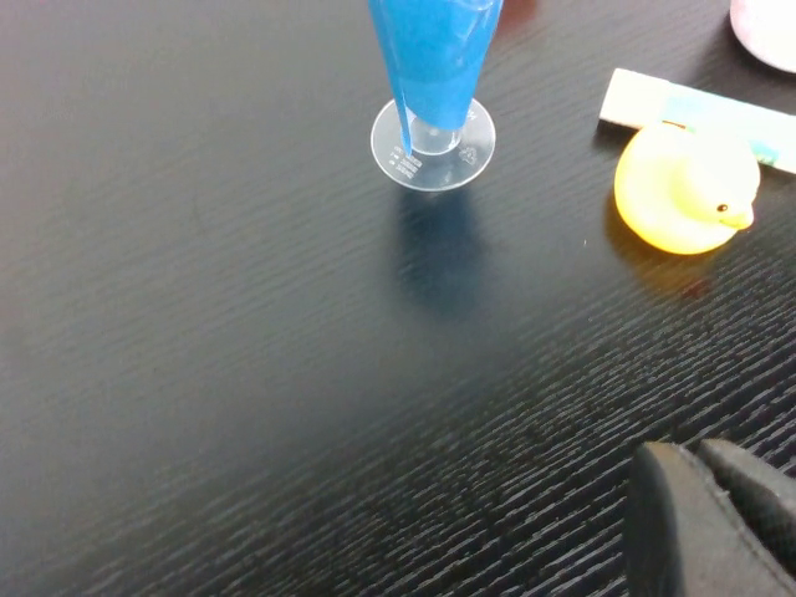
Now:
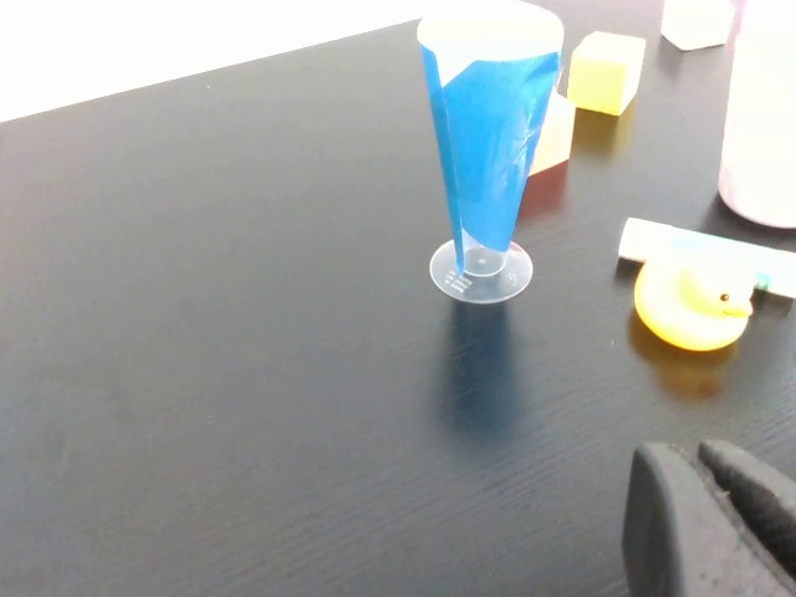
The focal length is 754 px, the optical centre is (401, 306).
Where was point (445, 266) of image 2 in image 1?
[389, 139]
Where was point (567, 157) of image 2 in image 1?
out of view
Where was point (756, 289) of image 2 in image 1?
[762, 164]
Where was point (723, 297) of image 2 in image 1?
[720, 208]
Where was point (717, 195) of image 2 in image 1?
[725, 18]
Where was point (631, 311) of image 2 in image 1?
[609, 199]
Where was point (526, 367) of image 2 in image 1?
[485, 281]
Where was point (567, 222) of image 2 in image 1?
[540, 62]
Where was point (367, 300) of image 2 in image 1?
[297, 190]
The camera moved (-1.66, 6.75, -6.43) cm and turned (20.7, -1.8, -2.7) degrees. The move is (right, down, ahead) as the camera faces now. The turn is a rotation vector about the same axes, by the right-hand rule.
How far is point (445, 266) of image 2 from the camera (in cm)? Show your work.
Match in image 1: (389, 139)
Lens distortion: small
With the camera's turn undone = (389, 139) rotated by (-20.7, 1.8, 2.7) degrees = (414, 415)
Disparity in y = 415 - 266 = 149 px
Pixels from centre = 415 - 306 = 109 px
Depth = (focal length * move down - pixels from centre * move ahead) / disparity = (754 * 6.75 - 109 * (-6.43)) / 149 = (5089.5 - (-700.87)) / 149 = 5790.37 / 149 = 38.9 cm
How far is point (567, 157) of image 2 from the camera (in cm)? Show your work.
Match in image 1: out of view, so can't triangulate
Depth by eye: about 46.3 cm
